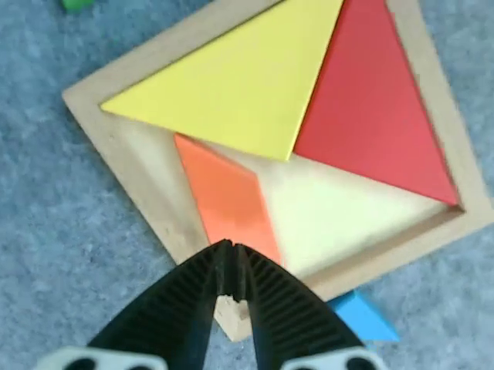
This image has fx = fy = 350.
**What's farther from the viewpoint: the spot at pixel (315, 359) or the square wooden tray located at (138, 193)?**
square wooden tray located at (138, 193)

**How distant is the red triangle located at (371, 108) from the square wooden tray located at (138, 193)? Give it in inches. Just the number.**
3.5

**Let me know the depth of the yellow triangle located at (239, 85). Give it in inches. Just the number.**
4.6

